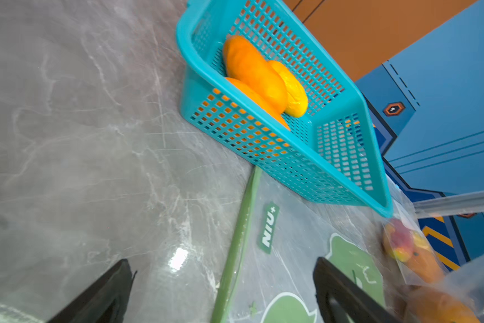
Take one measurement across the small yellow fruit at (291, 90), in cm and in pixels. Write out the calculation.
Actual size ≈ 9.9 cm
Edges: (282, 64), (300, 116)
Size in the image = √((300 − 282)² + (116 − 64)²) = 55 px
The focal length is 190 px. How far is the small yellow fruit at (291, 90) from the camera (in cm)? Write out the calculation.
Depth = focal length × actual size / size in the image = 190 × 9.9 / 55 = 34.2 cm
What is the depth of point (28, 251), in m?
0.137
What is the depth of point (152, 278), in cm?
17.3
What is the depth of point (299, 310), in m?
0.250
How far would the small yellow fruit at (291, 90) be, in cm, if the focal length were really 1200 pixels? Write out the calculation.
Depth = focal length × actual size / size in the image = 1200 × 9.9 / 55 = 216.0 cm
